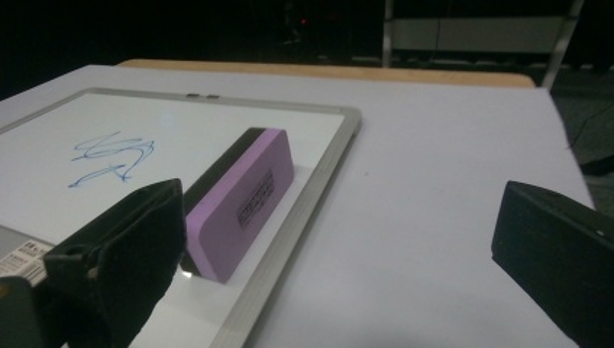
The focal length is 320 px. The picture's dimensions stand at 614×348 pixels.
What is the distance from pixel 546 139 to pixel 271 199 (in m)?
0.257

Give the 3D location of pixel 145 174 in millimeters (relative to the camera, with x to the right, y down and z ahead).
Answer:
(-153, 0, 298)

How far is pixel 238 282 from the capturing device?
19.5 centimetres

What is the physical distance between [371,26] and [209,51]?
95.1cm

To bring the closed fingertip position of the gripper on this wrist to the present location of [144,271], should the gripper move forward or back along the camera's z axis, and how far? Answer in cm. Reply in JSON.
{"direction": "back", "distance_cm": 4.6}

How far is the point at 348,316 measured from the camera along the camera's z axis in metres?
0.179

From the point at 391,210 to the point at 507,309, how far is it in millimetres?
94

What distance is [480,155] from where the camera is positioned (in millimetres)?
279

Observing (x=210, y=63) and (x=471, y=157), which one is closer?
(x=471, y=157)

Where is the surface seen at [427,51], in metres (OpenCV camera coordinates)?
(0.654, -0.661, 1.676)

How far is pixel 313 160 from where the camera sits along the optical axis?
28.8 centimetres

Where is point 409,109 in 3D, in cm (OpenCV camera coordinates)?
(11.7, -7.4, 35.7)

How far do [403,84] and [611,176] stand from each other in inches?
46.22

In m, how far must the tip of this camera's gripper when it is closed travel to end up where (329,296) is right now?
0.102

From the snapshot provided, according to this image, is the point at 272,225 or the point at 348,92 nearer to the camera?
the point at 272,225

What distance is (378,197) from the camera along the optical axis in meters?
0.252

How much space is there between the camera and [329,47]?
6.745ft

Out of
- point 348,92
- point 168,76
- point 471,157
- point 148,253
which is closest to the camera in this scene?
point 148,253

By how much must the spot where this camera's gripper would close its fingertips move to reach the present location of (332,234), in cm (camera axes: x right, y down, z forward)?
(1.0, 3.5, 11.5)

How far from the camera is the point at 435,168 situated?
271mm

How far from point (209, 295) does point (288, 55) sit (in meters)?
1.926

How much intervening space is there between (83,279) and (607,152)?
1684 mm

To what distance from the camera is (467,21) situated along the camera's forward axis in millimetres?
1468

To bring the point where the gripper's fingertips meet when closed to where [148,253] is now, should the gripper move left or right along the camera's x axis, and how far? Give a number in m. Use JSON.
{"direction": "left", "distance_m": 0.043}

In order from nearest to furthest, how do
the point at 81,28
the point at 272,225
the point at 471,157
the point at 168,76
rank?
the point at 272,225, the point at 471,157, the point at 168,76, the point at 81,28

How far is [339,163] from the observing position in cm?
29.0
